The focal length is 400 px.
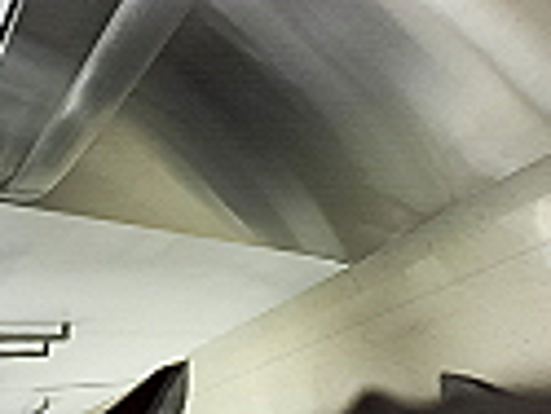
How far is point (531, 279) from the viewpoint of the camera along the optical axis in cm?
72.0

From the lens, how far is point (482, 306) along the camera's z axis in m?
0.759

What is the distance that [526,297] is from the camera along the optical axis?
2.358 feet

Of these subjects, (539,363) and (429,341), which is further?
(429,341)

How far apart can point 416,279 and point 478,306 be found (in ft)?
0.409

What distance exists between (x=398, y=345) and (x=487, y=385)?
553 millimetres

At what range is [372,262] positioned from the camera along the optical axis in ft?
3.042

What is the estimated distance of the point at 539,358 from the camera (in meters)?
0.689

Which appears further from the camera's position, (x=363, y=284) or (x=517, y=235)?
(x=363, y=284)

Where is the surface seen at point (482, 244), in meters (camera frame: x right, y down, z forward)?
(0.396, 0.072, 0.780)

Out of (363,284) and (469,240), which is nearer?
(469,240)

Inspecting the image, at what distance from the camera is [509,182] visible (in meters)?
0.772

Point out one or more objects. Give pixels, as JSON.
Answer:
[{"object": "long round bar handle", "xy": [81, 103]}, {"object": "dishwasher", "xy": [363, 116]}]

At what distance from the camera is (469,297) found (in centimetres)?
77.6

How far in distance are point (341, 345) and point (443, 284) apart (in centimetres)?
27.5

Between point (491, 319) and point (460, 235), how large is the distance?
0.540 feet

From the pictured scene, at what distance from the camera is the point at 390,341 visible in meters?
0.857

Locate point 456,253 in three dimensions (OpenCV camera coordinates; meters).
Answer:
(0.359, 0.092, 0.807)
